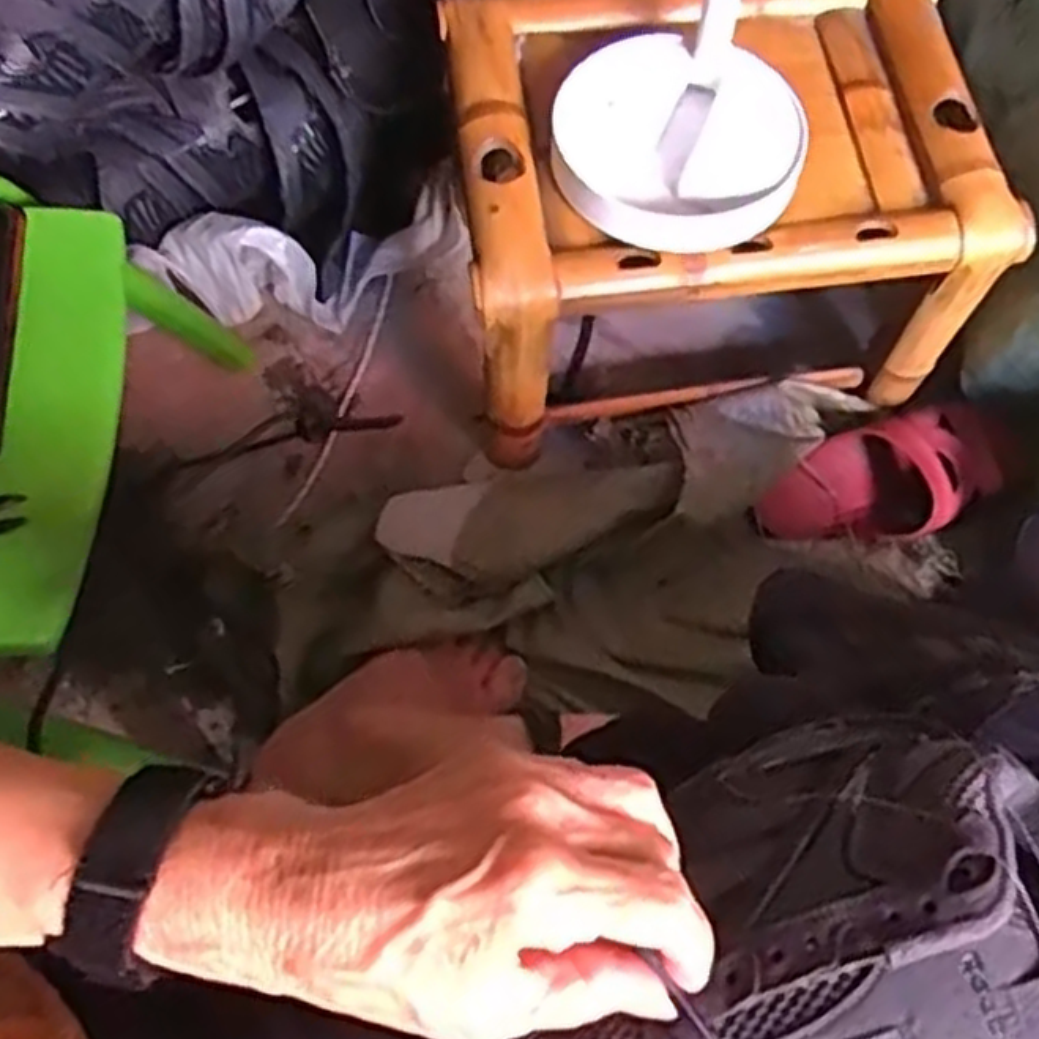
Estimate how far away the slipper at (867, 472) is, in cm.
82.1
